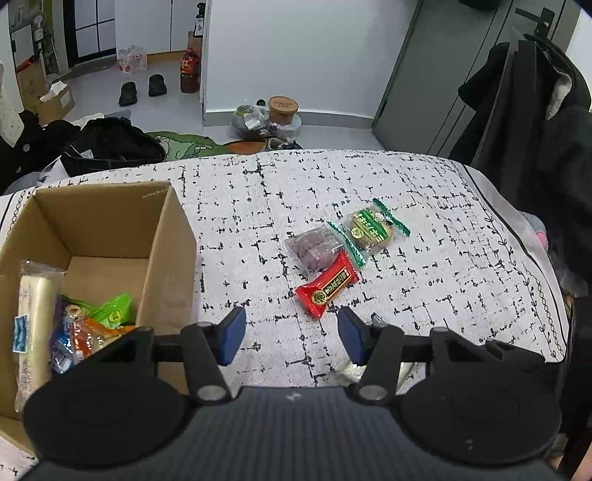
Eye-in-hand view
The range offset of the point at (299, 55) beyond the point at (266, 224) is 0.724 metres.
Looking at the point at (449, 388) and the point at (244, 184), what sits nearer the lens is the point at (449, 388).
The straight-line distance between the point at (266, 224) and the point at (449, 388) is 0.270 metres.
